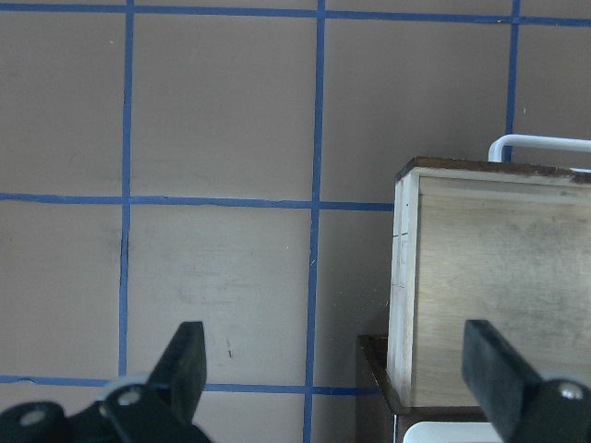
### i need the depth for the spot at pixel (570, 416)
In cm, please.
about 8.8 cm

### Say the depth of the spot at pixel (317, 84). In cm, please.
about 54.1 cm

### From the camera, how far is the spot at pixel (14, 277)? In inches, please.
about 21.5 in

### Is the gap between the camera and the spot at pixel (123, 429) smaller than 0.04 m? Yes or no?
no

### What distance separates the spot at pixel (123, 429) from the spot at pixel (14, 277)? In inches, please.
about 22.3 in

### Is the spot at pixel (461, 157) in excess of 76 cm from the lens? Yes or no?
no

